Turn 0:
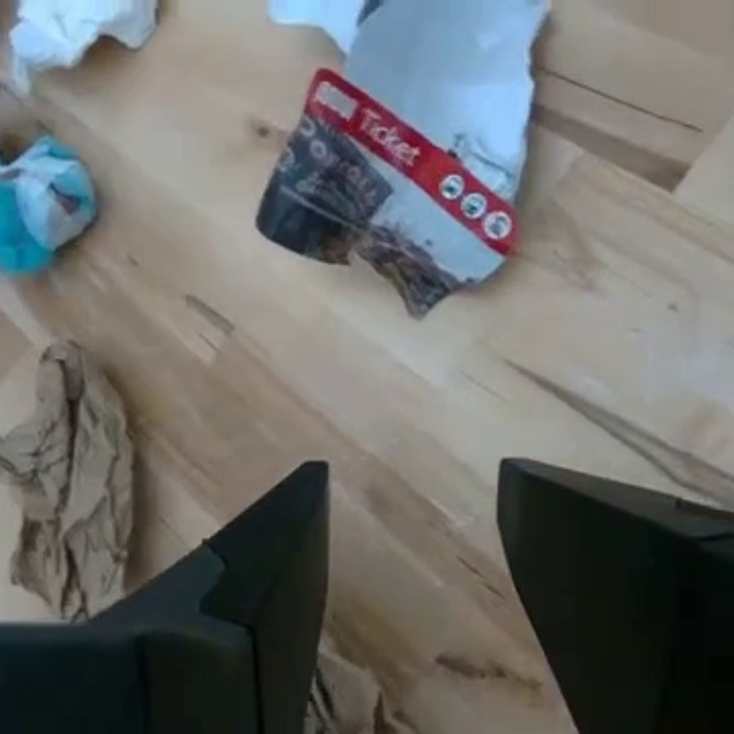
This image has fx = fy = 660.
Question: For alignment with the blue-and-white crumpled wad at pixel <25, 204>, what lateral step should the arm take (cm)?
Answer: 14.1 centimeters left.

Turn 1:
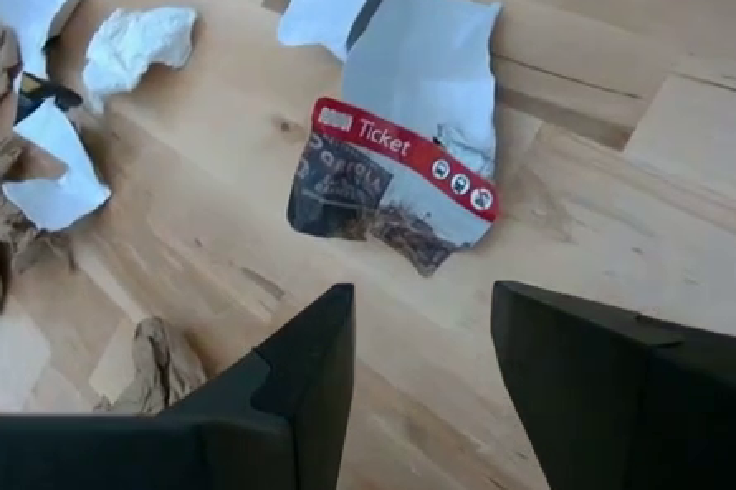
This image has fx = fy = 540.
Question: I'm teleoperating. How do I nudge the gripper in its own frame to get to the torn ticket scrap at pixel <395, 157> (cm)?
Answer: 0.2 centimeters left, 0.0 centimeters up, 11.1 centimeters forward.

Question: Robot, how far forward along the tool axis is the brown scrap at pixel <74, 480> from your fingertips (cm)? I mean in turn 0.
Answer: 11.3 centimeters.

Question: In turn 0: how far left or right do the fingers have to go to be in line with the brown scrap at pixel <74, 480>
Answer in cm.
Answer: 11.1 centimeters left.

